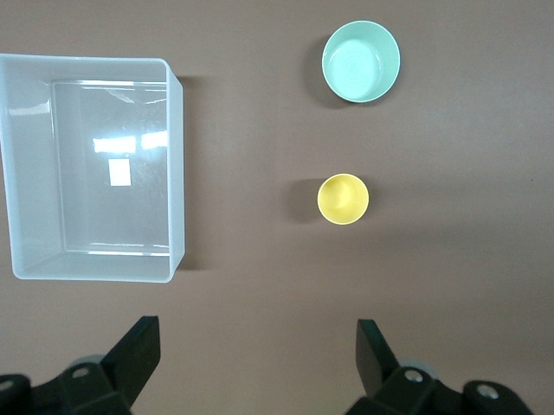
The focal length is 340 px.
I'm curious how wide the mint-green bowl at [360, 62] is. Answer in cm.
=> 12.1 centimetres.
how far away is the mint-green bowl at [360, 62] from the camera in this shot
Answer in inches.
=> 21.8 inches.
